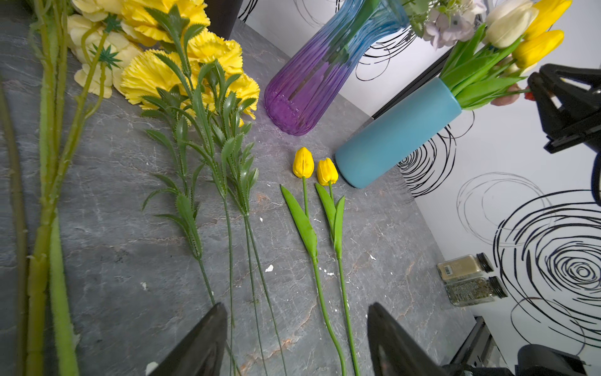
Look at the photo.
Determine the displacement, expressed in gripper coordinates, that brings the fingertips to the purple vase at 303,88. 0.8 centimetres right, 7.3 centimetres up and 29.6 centimetres forward
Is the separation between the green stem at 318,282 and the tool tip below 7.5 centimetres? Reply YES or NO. NO
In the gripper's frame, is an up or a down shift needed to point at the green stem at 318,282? down
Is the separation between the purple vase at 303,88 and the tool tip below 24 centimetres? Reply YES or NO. NO
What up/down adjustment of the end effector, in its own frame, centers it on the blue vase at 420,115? 3.5 centimetres up
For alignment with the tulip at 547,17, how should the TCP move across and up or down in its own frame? 29.9 centimetres right and 14.7 centimetres up
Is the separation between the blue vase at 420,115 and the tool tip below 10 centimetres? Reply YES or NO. NO
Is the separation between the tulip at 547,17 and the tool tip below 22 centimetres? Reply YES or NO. NO
